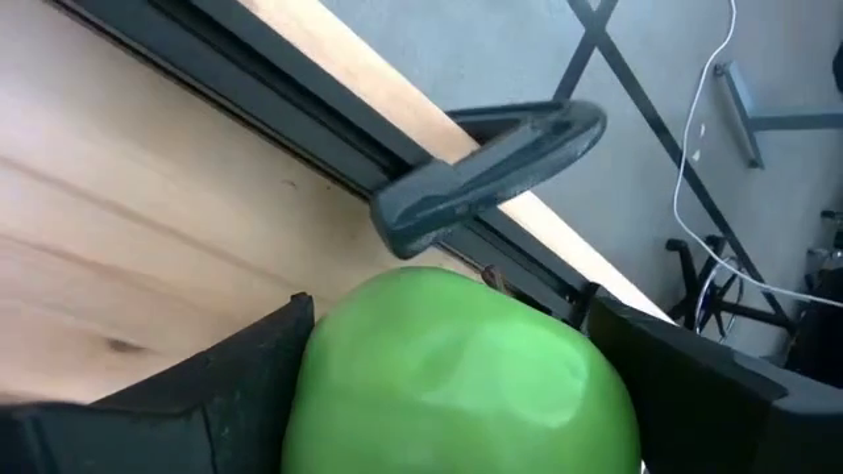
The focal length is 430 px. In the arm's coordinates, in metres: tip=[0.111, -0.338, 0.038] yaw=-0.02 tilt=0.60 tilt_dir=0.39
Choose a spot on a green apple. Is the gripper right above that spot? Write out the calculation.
Green apple: at (460, 375)
Where the gripper would land: (459, 311)
Gap right in the picture ≈ -0.022 m
Gap up in the picture ≈ 0.000 m
Picture right, in the arm's axes = (cos(yaw), sin(yaw)) = (cos(-0.02), sin(-0.02)) = (1.000, -0.020)
Picture up, in the arm's axes = (-sin(yaw), cos(yaw)) = (0.020, 1.000)
Move = gap right · picture right + gap up · picture up = -0.022 · (1.000, -0.020) + 0.000 · (0.020, 1.000) = (-0.022, 0.000) m
Goal = tip + move = (0.111, -0.338) + (-0.022, 0.000) = (0.089, -0.338) m
Distance to move = √((-0.022)² + 0.000²) = 0.022 m
Lined up (within 0.02 m)? 0.022 ≥ 0.02, so no
